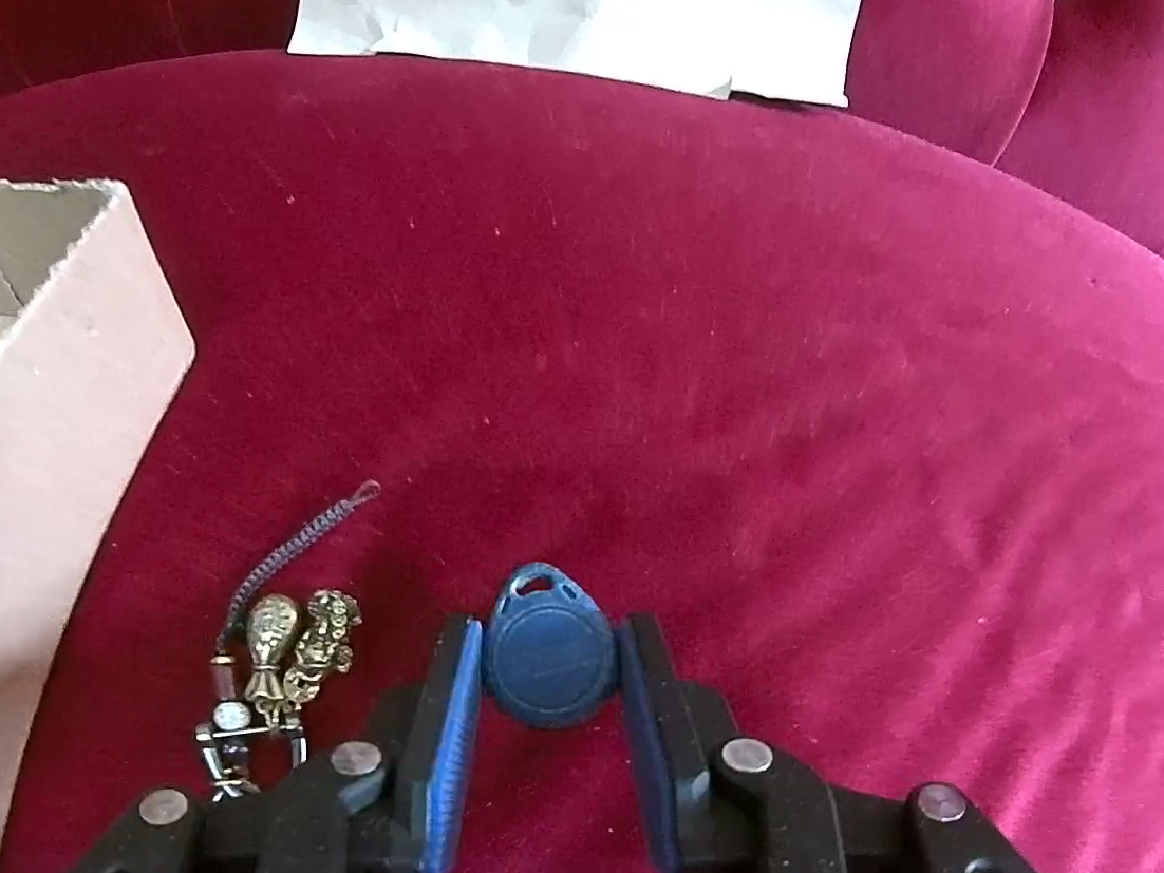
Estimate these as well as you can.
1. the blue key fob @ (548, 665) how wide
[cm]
It's about 2.6 cm across.
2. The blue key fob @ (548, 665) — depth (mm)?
I'd say 107 mm.
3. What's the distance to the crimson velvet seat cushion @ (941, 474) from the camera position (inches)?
I'd say 6.9 in.
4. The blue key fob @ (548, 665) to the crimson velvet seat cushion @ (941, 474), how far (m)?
About 0.142 m.
